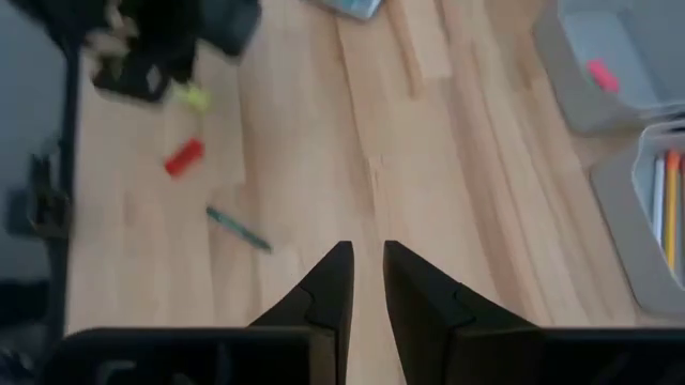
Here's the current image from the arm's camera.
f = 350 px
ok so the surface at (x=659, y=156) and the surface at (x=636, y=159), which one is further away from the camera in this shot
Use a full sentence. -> As for the surface at (x=659, y=156) and the surface at (x=636, y=159), the farther away is the surface at (x=659, y=156).
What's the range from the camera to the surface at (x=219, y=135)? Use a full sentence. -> The camera is separated from the surface at (x=219, y=135) by 0.416 m.
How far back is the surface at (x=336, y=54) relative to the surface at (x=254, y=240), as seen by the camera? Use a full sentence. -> The camera's distance to the surface at (x=336, y=54) is greater than its distance to the surface at (x=254, y=240) by 0.073 m.
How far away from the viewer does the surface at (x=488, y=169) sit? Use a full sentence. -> Measured from the camera, the surface at (x=488, y=169) is 0.410 m away.
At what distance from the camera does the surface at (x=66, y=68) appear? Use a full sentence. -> Measured from the camera, the surface at (x=66, y=68) is 0.439 m away.
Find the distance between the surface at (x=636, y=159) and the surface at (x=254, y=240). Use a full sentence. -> The 3D distance between the surface at (x=636, y=159) and the surface at (x=254, y=240) comes to 0.397 m.
